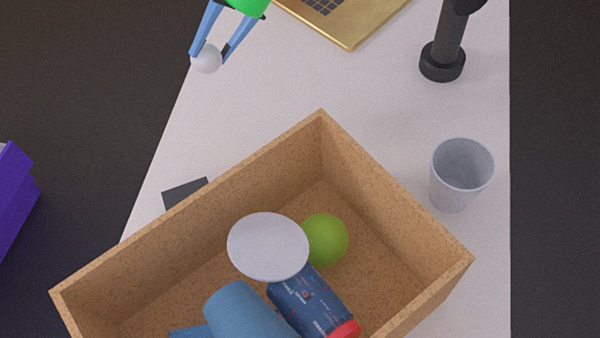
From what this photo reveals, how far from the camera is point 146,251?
0.591 metres

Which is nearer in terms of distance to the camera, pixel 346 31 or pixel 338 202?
pixel 338 202

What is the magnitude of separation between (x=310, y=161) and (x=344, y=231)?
0.111 metres

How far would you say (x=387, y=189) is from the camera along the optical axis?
0.592 m

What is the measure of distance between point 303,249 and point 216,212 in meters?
0.122

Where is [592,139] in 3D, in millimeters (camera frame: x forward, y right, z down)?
(1787, 1053, -107)

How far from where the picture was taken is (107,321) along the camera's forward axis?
2.123ft

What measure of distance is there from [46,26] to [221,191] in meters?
2.060

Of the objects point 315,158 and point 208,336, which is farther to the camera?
point 315,158

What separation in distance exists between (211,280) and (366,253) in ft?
0.736

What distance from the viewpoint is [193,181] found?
29.83 inches

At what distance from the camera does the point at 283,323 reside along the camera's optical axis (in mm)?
539

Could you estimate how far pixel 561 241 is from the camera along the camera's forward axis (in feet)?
5.264

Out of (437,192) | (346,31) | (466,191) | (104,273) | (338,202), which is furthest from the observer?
(346,31)

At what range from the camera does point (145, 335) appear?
2.201 feet

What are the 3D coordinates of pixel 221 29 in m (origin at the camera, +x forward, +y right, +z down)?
(0.954, -0.150, -0.267)

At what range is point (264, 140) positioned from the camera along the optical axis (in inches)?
32.32
